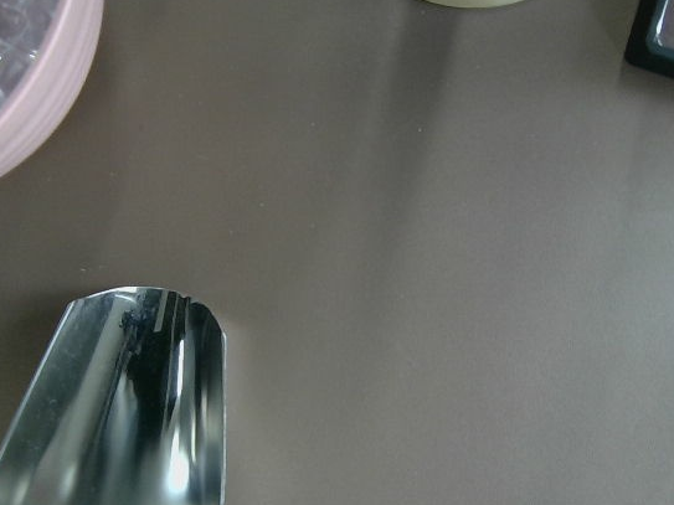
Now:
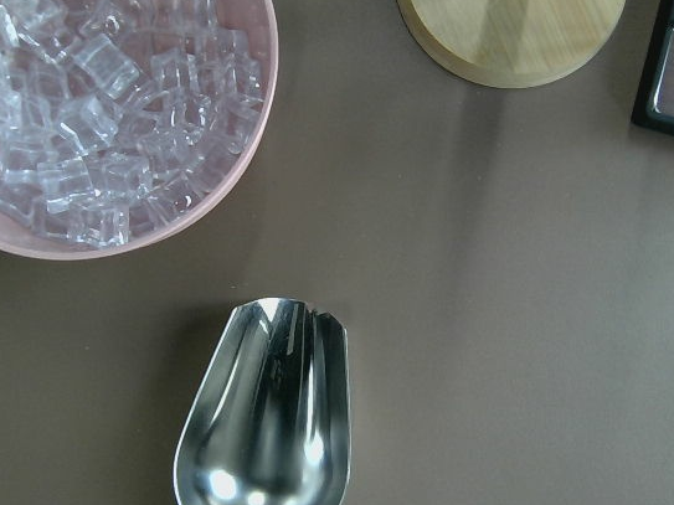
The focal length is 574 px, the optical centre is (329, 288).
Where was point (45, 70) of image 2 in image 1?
out of view
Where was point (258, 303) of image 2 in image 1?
[113, 294]
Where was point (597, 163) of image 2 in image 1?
[577, 114]
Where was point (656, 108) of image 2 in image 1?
[658, 40]
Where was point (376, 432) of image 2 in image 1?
[274, 464]
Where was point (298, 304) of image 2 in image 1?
[168, 294]
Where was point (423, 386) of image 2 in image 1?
[337, 405]
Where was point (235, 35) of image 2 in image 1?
out of view
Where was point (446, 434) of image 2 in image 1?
[365, 468]
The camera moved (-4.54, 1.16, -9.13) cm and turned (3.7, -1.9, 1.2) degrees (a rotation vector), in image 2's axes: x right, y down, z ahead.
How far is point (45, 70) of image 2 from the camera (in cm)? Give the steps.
Match in image 1: out of view, so can't triangulate
Depth ≈ 31.3 cm
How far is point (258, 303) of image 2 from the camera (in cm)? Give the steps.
Match in image 1: (113, 294)
Lens distortion: small
With the camera's turn undone = (113, 294) rotated by (-3.7, 1.9, -1.2) degrees = (134, 335)
Parallax in x = 134 − 258 = -124 px
Pixels from centre = 134 − 329 = -195 px
Depth = (focal length × move right − pixels from centre × move ahead) ÷ parallax = (574 × (-4.54) − (-195) × (-9.13)) ÷ (-124) = (-2605.96 − 1780.35) ÷ (-124) = -4386.31 ÷ (-124) = 35.4 cm
